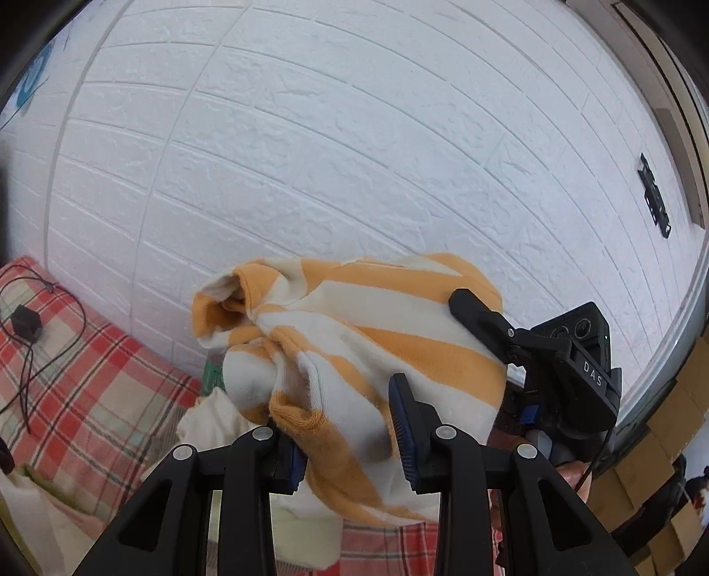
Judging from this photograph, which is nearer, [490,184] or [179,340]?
[490,184]

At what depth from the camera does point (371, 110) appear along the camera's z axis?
247 millimetres

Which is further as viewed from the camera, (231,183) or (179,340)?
(179,340)

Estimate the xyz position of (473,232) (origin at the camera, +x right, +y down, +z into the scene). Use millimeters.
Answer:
(150, -99, 316)

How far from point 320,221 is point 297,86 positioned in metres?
0.171

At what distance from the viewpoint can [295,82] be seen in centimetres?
22.5

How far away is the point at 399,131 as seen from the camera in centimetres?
25.9

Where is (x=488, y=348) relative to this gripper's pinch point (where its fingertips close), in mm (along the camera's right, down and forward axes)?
(76, -13, 10)

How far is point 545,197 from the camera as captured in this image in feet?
0.954

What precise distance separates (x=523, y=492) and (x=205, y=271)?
383 millimetres

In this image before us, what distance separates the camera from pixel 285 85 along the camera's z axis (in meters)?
0.226

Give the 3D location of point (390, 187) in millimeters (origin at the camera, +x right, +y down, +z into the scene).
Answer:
(40, -141, 290)

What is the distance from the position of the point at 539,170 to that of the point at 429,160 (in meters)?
0.166

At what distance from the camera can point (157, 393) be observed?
317 mm

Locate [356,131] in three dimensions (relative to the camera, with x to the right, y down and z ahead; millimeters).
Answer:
(2, -199, 259)

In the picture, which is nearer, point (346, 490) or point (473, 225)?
point (346, 490)

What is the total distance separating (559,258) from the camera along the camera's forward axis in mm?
332

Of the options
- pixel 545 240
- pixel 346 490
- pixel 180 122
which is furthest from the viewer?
pixel 545 240

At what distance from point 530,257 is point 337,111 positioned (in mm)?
321

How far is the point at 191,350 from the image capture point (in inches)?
15.02

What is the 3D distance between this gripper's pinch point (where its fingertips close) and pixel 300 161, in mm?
255

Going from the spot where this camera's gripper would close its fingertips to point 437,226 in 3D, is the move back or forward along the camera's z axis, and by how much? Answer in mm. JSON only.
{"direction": "forward", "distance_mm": 181}

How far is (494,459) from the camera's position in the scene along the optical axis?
66 mm

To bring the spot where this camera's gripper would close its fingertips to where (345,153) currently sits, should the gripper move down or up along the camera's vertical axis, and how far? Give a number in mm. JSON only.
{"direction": "up", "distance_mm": 210}

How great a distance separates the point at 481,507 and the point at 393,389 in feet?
0.206

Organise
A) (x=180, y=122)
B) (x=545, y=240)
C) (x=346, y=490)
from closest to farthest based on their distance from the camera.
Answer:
(x=346, y=490)
(x=180, y=122)
(x=545, y=240)

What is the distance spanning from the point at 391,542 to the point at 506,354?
0.354 m
